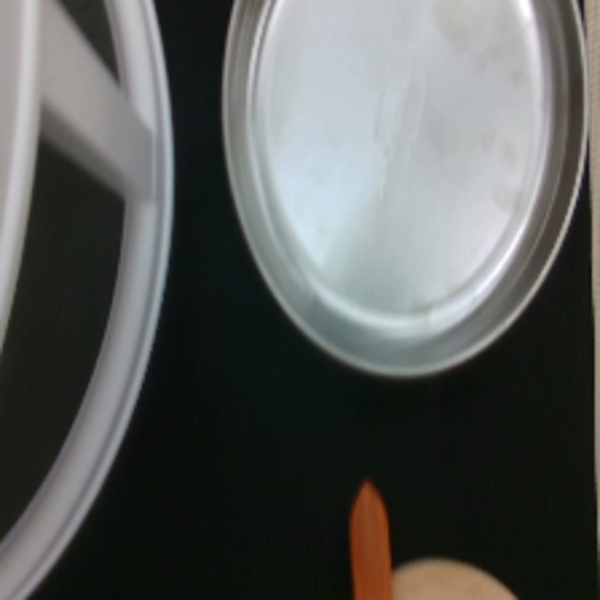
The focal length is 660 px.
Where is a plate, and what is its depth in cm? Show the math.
Pixel: (411, 180)
Edges: (231, 188), (577, 188)
Size in the image = 577 - 231 = 346 px
True size ≈ 16.1 cm
Distance from the camera = focal length * true size / size in the image = 660 * 16.1 / 346 = 30.7 cm
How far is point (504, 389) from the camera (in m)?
0.310
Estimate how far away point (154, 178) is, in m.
0.280
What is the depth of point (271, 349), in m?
0.310
